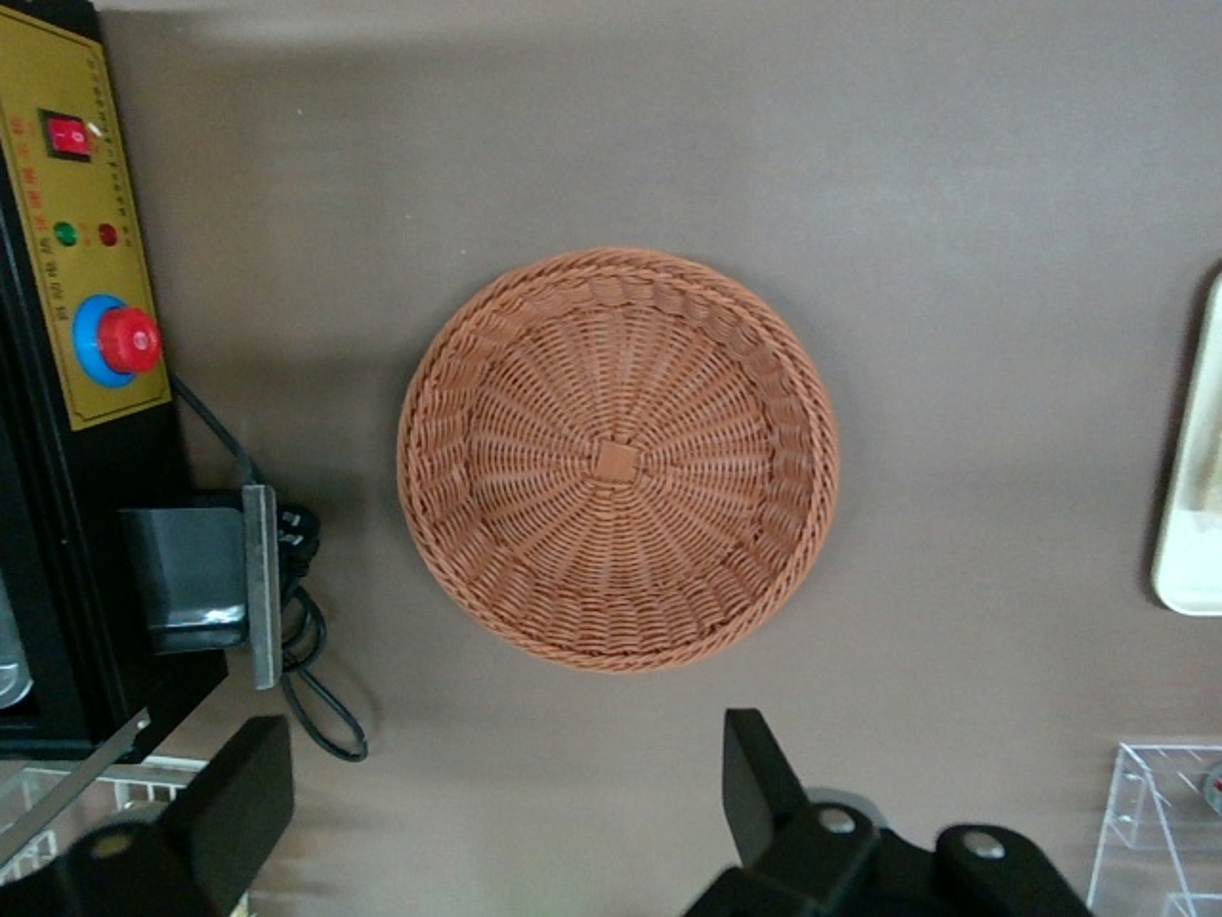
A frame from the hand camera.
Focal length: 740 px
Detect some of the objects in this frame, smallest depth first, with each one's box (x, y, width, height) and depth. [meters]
1. black yellow control box: [0, 0, 225, 757], 0.459 m
2. round wicker basket: [397, 248, 441, 424], 0.531 m
3. clear acrylic box: [1088, 743, 134, 174], 0.618 m

